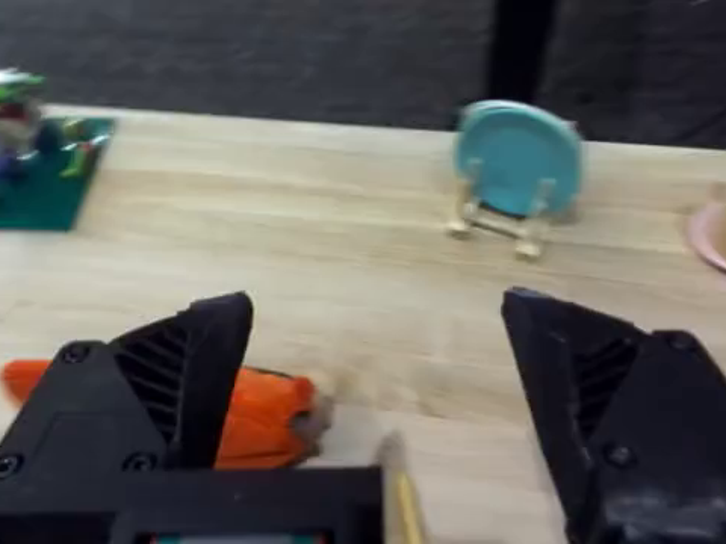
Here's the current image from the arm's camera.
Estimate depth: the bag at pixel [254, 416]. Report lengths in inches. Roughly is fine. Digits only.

15

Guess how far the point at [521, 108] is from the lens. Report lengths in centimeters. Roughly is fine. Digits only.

45

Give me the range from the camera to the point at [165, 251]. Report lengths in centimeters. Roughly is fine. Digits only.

55

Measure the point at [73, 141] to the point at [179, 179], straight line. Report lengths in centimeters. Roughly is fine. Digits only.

14

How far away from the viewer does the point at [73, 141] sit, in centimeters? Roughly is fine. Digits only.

63

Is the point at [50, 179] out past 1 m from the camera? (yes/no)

No

